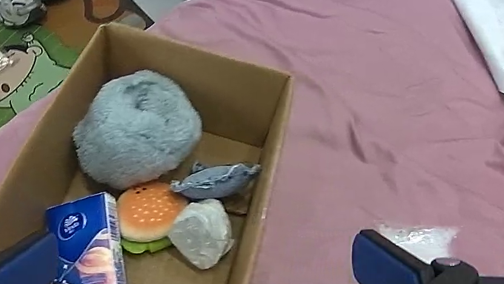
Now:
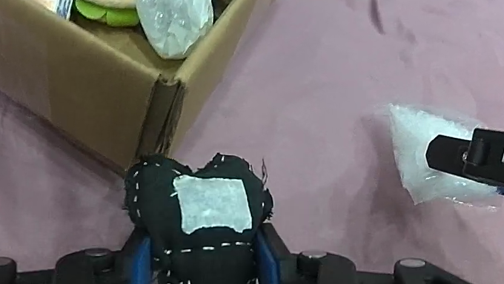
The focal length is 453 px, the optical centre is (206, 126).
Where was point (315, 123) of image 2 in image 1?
[326, 272]
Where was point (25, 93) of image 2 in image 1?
out of view
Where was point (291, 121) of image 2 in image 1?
[308, 277]
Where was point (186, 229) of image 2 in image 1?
out of view
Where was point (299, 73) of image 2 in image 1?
[305, 233]
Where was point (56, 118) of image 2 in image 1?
out of view
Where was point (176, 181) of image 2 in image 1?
out of view
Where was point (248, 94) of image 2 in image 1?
[270, 268]
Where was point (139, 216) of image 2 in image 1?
out of view
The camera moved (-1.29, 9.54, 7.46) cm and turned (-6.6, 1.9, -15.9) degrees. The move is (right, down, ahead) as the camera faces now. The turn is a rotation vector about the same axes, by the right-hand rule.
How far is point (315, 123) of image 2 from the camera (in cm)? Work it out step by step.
In image 1: (326, 272)
Lens distortion: too large to triangulate
Depth by eye ≈ 26.7 cm
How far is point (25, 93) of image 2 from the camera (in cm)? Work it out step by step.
In image 1: out of view, so can't triangulate
Depth by eye ≈ 19.5 cm
